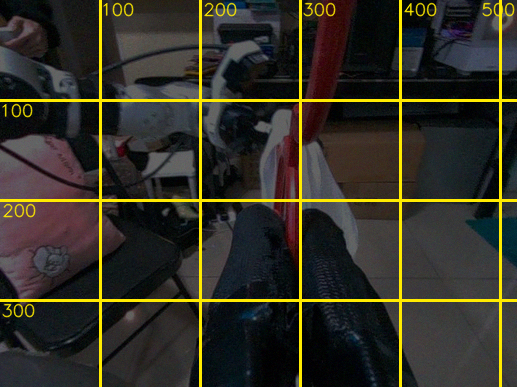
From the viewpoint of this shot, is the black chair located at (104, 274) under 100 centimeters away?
Yes.
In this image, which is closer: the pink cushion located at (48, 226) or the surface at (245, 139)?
The surface at (245, 139).
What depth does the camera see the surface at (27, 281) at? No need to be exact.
Roughly 75 centimeters.
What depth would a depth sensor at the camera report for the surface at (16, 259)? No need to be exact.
Roughly 74 centimeters.
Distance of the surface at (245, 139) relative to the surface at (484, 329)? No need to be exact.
Roughly 111 centimeters.
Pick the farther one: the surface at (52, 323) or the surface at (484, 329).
The surface at (484, 329).
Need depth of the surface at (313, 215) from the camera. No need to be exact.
Roughly 9 centimeters.
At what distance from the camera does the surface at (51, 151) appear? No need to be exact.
Roughly 79 centimeters.
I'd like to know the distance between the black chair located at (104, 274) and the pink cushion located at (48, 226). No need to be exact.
Roughly 18 centimeters.
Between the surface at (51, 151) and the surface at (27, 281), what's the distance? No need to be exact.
Roughly 31 centimeters.
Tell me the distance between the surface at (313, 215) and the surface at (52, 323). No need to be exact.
Roughly 84 centimeters.
